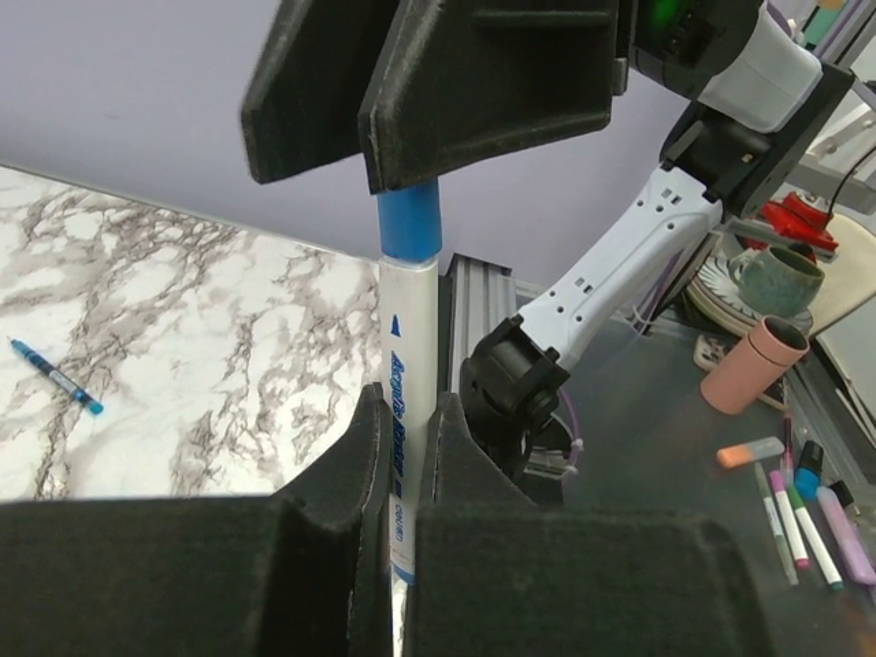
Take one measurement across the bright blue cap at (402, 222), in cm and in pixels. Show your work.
Actual span ≈ 1.2 cm
Opposite edges: (379, 224), (439, 220)
Span in the image = √((439 − 379)² + (224 − 220)²) = 60 px
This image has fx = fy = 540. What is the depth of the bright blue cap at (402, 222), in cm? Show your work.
Depth = focal length × actual span ÷ span in the image = 540 × 1.2 ÷ 60 = 10.8 cm
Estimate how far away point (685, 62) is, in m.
0.233
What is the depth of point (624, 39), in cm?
13.8
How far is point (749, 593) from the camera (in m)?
0.032
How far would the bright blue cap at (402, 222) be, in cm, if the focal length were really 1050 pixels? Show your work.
Depth = focal length × actual span ÷ span in the image = 1050 × 1.2 ÷ 60 = 21.0 cm
